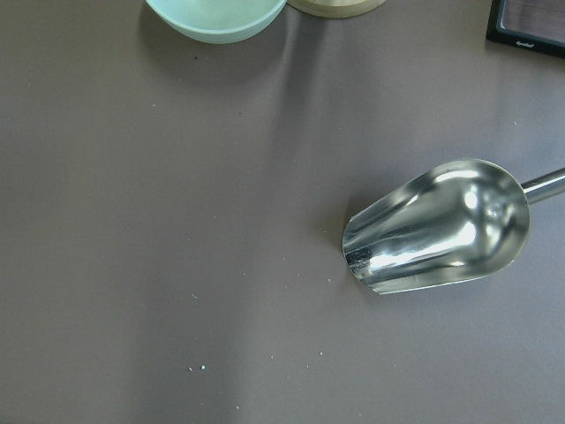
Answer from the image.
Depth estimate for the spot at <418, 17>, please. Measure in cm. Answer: 38.2 centimeters
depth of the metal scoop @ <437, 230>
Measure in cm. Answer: 33.9 centimeters
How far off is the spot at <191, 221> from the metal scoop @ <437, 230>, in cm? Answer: 21.0 centimeters
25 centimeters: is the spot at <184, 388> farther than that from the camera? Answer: Yep
